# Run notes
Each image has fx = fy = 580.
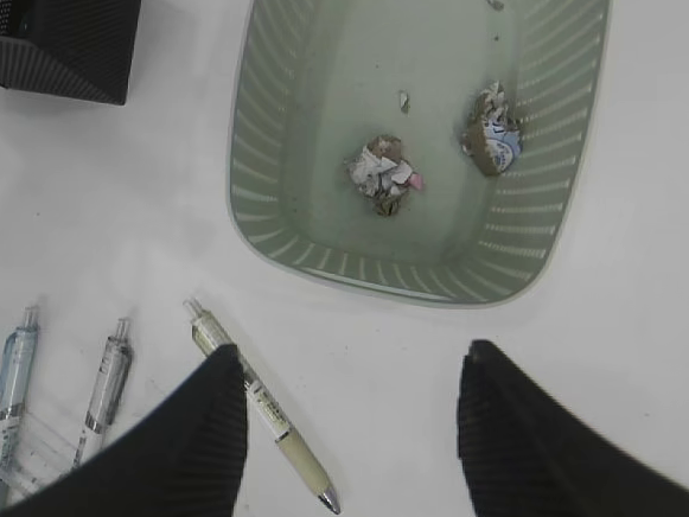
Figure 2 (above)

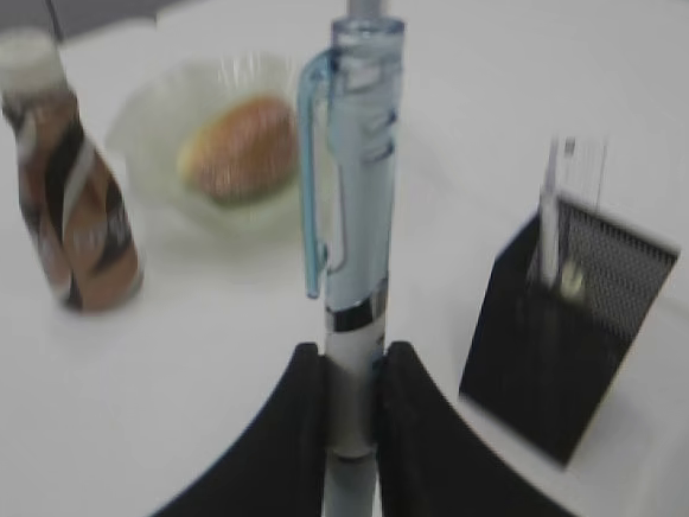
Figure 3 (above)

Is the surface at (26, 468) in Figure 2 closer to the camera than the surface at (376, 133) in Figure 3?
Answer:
No.
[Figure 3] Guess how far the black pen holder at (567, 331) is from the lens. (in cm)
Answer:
About 28.8 cm.
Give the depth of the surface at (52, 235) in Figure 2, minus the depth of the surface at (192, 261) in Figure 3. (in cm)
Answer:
-8.7 cm.
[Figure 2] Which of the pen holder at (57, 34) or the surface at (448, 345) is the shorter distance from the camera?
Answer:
The pen holder at (57, 34).
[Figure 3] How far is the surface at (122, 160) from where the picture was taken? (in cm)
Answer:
About 50.7 cm.
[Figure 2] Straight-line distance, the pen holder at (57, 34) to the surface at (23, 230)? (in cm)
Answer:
About 13.3 cm.
